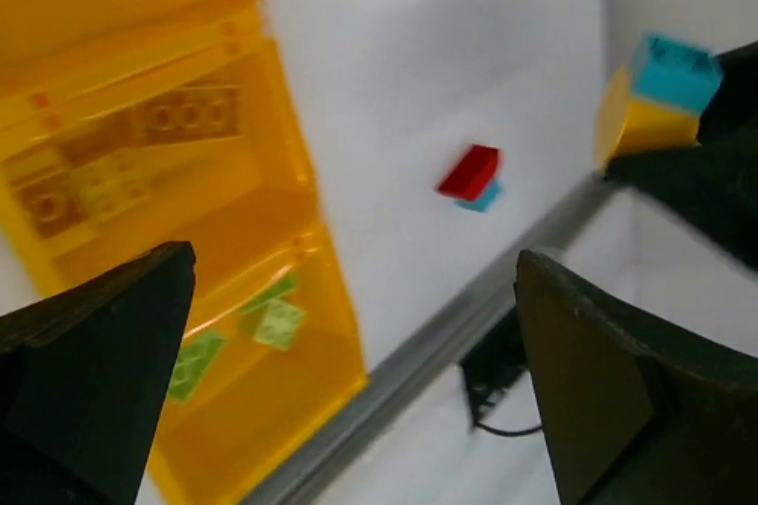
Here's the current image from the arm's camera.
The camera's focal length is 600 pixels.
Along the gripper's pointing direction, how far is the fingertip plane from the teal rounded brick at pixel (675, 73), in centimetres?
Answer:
12.2 centimetres
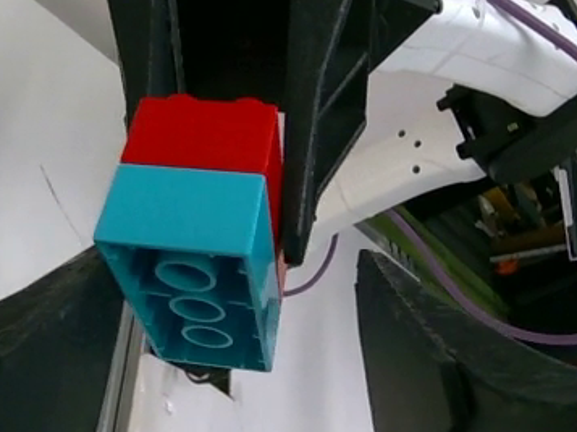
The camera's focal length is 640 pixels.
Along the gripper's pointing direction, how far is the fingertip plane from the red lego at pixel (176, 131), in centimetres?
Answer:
1.5 centimetres
